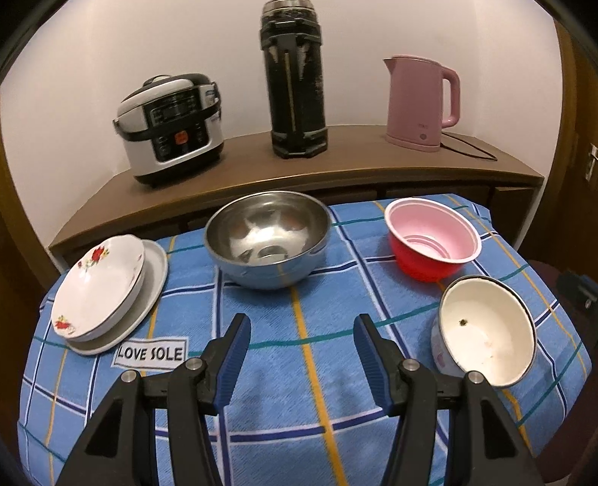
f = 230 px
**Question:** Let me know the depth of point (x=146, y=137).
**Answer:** The distance from the camera to point (x=146, y=137) comes out to 29.9 cm.

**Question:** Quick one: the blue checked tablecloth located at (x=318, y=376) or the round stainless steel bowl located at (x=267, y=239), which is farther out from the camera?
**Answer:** In terms of distance to the camera, between the round stainless steel bowl located at (x=267, y=239) and the blue checked tablecloth located at (x=318, y=376) the larger belongs to the round stainless steel bowl.

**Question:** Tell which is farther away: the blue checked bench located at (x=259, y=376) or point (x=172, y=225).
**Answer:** Of the blue checked bench located at (x=259, y=376) and point (x=172, y=225), the one with the larger depth is point (x=172, y=225).

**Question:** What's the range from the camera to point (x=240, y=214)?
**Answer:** The camera sees point (x=240, y=214) at a depth of 26.0 cm.

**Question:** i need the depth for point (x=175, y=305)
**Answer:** The camera sees point (x=175, y=305) at a depth of 21.8 cm.

